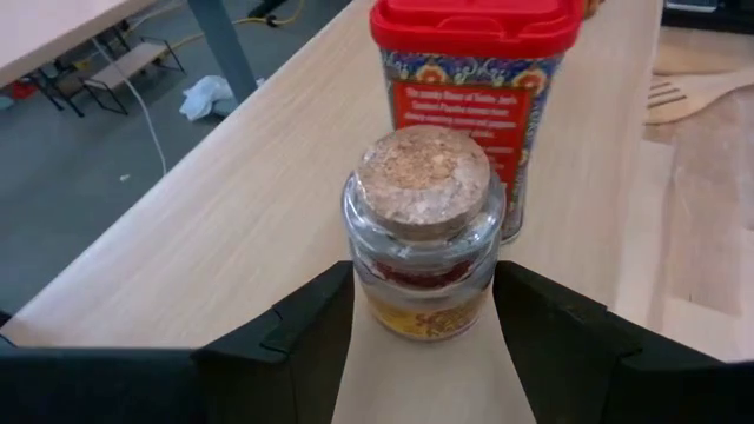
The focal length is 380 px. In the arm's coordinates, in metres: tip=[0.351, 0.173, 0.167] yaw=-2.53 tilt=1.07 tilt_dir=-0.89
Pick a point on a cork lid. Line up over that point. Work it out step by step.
Cork lid: at (425, 236)
Where the gripper would land: (416, 283)
Gap right in the image ~ 0.004 m
Gap up in the image ~ -0.004 m
Image right, in the arm's axes = (cos(yaw), sin(yaw)) = (cos(-2.53), sin(-2.53)) = (-0.819, -0.574)
Image up, in the arm's axes = (-sin(yaw), cos(yaw)) = (0.574, -0.819)
Move = gap right * image right + gap up * image up = 0.004 * (-0.819, -0.574) + (-0.004) * (0.574, -0.819) = (-0.006, 0.001) m
Goal = tip + move = (0.351, 0.173) + (-0.006, 0.001) = (0.345, 0.174) m
Length of the move = sqrt((-0.006)**2 + 0.001**2) = 0.006 m
Lined up to begin with (within 0.02 m)? 0.006 < 0.02, so yes
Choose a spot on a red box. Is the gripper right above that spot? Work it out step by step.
Red box: at (478, 95)
Where the gripper would land: (416, 283)
Gap right in the image ~ 0.020 m
Gap up in the image ~ 0.029 m
Image right, in the arm's axes = (cos(yaw), sin(yaw)) = (cos(-2.53), sin(-2.53)) = (-0.819, -0.574)
Image up, in the arm's axes = (-sin(yaw), cos(yaw)) = (0.574, -0.819)
Move = gap right * image right + gap up * image up = 0.020 * (-0.819, -0.574) + 0.029 * (0.574, -0.819) = (0.000, -0.035) m
Goal = tip + move = (0.351, 0.173) + (0.000, -0.035) = (0.351, 0.138) m
Length of the move = sqrt(0.000**2 + (-0.035)**2) = 0.035 m
Lined up (within 0.02 m)? 0.035 >= 0.02, so no
